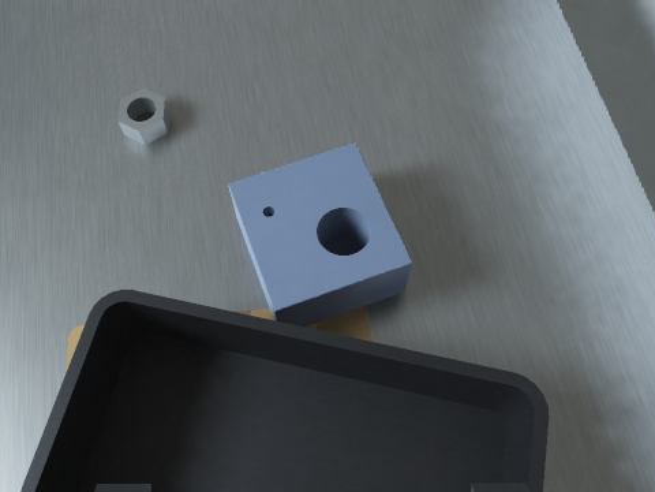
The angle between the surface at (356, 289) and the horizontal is 89°.
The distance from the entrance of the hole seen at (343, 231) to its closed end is 5.0 centimeters.
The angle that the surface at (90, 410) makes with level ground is 90°.
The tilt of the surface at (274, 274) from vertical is 90°.
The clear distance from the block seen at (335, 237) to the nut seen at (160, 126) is 10.5 centimeters.
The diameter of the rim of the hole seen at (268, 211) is 0.8 centimeters.
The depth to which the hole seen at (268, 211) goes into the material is 1.0 centimeters.
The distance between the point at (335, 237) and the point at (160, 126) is 17.9 centimeters.
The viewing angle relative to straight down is 25°.
